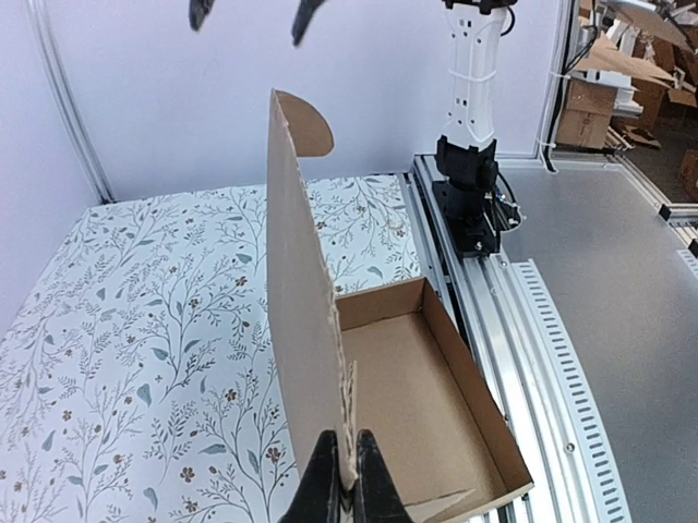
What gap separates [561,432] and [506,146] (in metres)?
0.607

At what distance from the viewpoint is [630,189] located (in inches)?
25.48

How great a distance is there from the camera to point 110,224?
2.162 feet

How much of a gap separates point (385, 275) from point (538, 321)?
0.217m

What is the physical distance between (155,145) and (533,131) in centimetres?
82.3

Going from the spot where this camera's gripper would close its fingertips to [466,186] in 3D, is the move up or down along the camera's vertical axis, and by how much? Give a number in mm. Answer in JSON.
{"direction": "up", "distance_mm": 155}

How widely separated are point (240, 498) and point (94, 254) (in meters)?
0.528

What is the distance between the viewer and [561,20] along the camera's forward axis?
53.0cm

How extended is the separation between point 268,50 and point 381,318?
516 millimetres

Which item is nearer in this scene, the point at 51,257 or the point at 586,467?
the point at 586,467

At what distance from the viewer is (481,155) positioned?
18.39 inches

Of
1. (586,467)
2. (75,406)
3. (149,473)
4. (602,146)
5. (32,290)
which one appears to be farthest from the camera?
(602,146)

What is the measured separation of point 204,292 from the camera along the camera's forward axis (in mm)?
508

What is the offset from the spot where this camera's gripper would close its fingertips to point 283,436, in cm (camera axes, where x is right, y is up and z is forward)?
(-6.5, -13.5, 25.8)

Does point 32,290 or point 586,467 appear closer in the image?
point 586,467

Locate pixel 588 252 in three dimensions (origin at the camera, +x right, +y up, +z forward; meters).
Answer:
(0.393, 0.005, 0.517)

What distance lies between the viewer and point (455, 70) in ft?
1.337

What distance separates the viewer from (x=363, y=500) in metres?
0.062

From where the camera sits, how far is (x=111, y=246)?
60.5 cm

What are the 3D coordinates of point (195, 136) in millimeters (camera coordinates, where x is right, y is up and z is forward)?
(-314, 248, 710)

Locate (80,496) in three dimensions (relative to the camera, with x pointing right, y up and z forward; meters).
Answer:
(-0.298, -0.270, 0.282)

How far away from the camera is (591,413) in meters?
0.329

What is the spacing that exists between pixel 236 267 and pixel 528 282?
0.427 metres

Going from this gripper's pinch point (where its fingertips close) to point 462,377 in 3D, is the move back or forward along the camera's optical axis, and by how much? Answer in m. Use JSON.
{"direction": "forward", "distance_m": 0.273}

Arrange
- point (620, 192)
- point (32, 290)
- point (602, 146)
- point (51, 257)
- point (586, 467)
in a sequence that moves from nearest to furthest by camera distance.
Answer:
point (586, 467), point (32, 290), point (51, 257), point (620, 192), point (602, 146)

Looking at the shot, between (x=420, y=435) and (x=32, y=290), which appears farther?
(x=32, y=290)

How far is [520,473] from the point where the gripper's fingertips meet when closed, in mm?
279
